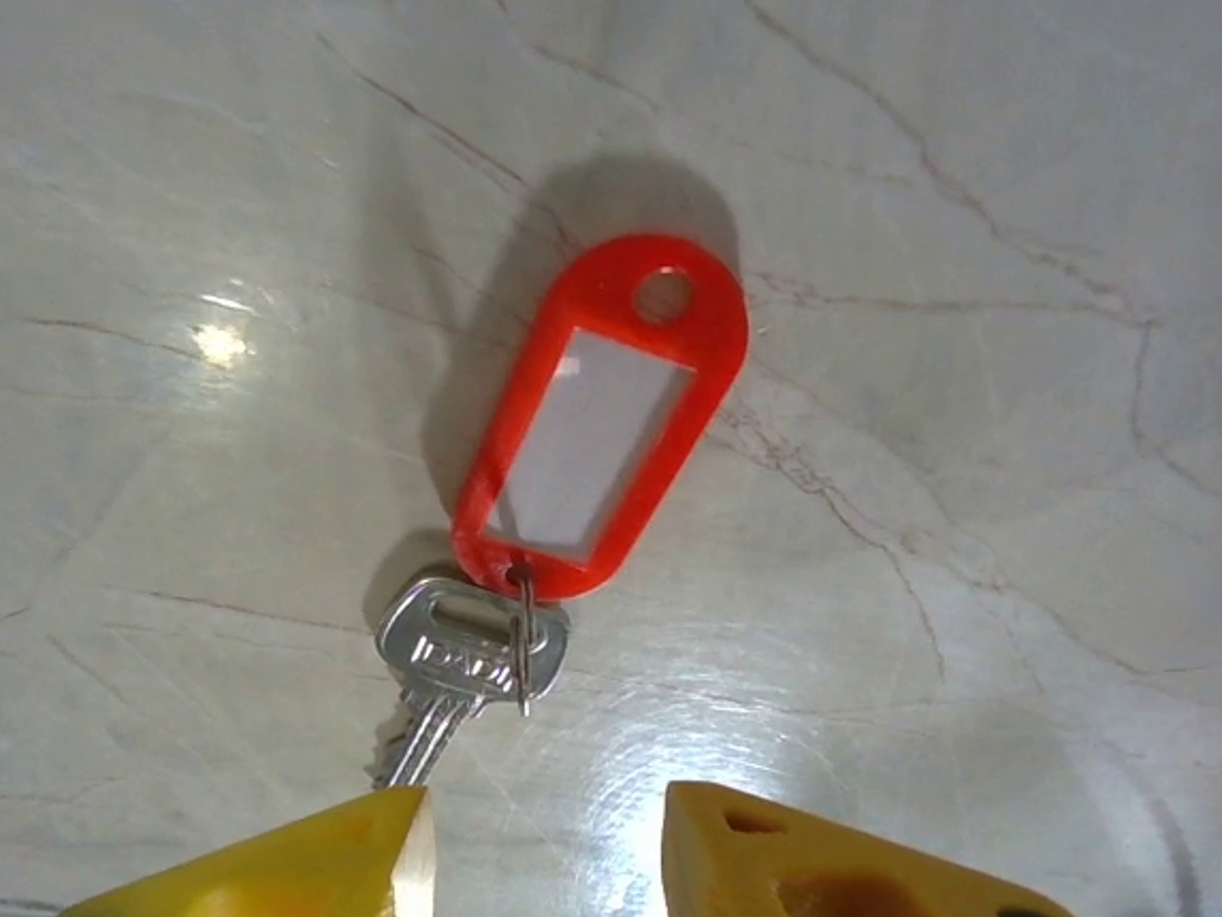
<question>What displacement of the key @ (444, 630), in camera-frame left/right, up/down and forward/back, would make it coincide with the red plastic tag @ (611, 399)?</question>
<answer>2.1 cm to the right, then 2.8 cm up, then 2.1 cm back.</answer>
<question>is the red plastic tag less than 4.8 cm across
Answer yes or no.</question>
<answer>Yes.</answer>
